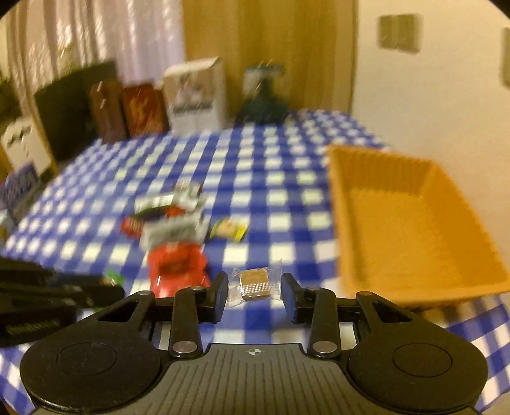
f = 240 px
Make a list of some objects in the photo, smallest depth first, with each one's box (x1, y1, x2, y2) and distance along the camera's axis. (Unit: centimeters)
- red candy packet: [148, 243, 210, 298]; 25.1 cm
- orange plastic bin: [328, 146, 510, 306]; 28.4 cm
- silver snack packet: [139, 213, 208, 251]; 29.6 cm
- yellow candy wrapper: [209, 217, 248, 242]; 30.5 cm
- silver snack packet: [135, 192, 207, 214]; 33.8 cm
- white cardboard box: [163, 57, 227, 135]; 50.9 cm
- dark brown box: [90, 80, 129, 144]; 53.6 cm
- dark brown box: [123, 83, 169, 137]; 56.6 cm

